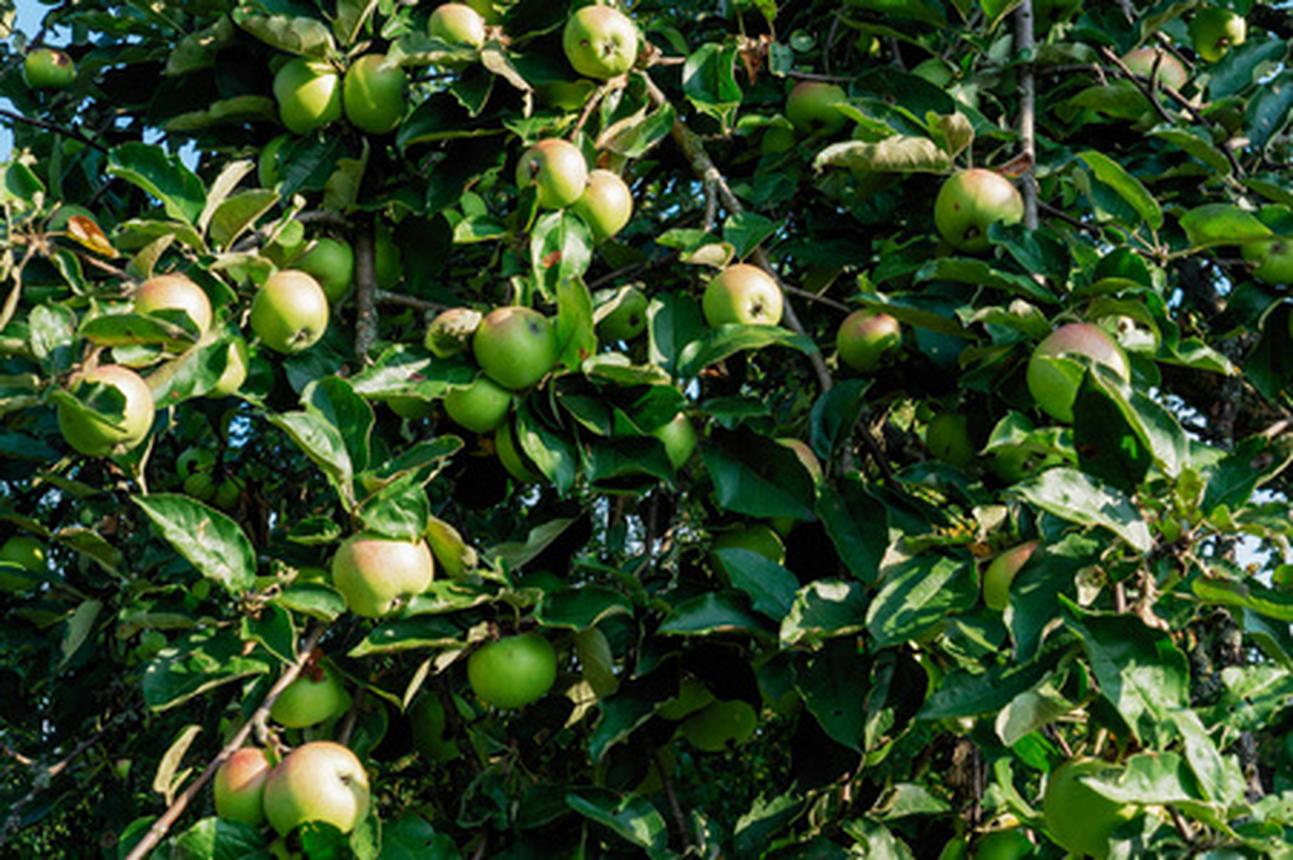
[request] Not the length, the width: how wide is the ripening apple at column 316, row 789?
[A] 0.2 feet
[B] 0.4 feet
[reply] A
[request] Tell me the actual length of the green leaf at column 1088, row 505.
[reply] 0.3 feet
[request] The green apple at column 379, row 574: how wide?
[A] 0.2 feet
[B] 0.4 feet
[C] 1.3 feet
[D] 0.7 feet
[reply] A
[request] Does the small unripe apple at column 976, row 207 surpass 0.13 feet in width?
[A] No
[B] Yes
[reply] B
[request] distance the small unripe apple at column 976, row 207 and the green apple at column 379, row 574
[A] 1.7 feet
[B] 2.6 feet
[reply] A
